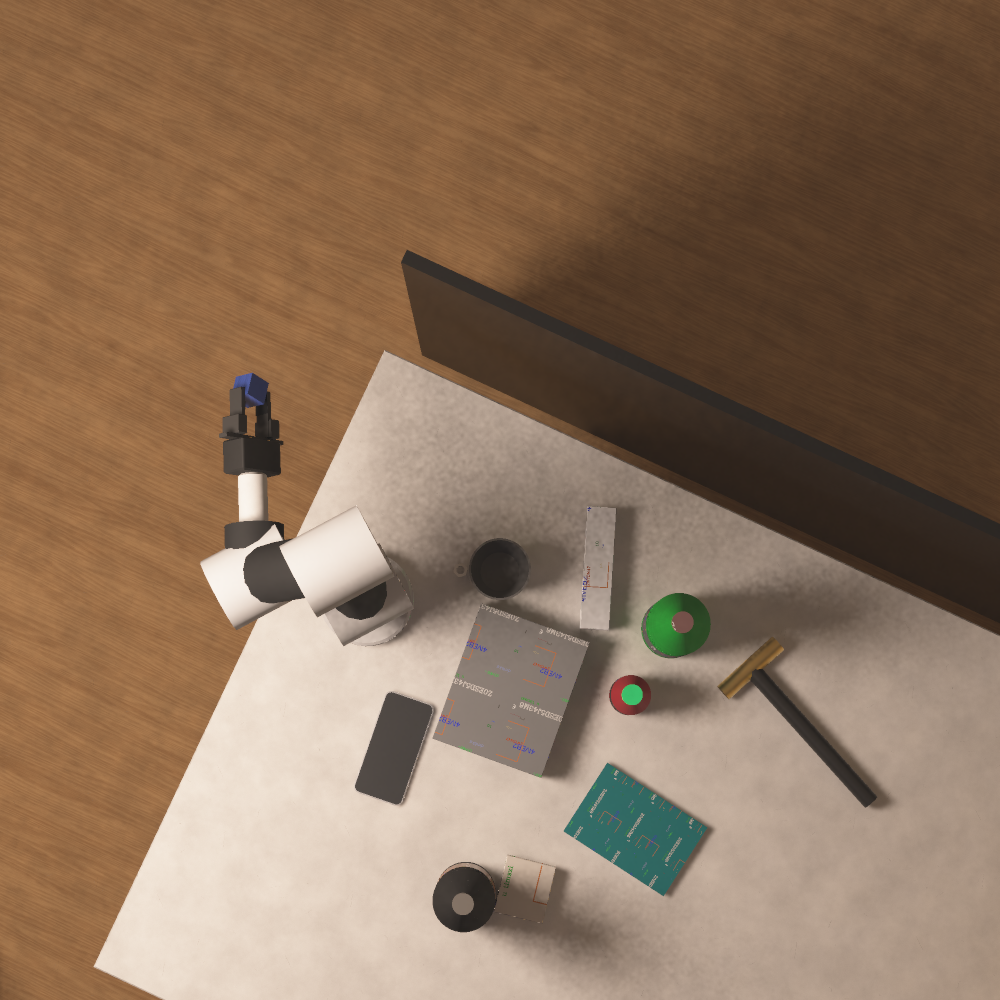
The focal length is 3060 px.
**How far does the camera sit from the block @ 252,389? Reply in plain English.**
I'd say 4.21 m.

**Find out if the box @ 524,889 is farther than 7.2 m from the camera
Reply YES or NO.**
NO.

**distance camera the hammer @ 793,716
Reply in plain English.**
Roughly 4.52 m from the viewpoint.

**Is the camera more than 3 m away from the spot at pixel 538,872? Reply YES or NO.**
YES.

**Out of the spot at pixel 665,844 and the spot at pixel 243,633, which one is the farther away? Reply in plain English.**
The spot at pixel 243,633 is deeper.

